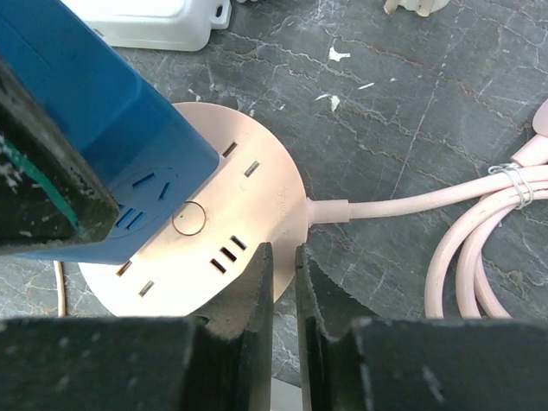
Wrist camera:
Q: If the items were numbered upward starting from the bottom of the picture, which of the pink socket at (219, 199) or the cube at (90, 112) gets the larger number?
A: the cube
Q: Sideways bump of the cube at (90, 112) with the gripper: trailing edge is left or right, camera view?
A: right
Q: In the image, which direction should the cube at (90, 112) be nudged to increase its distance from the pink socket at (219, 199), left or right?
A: left
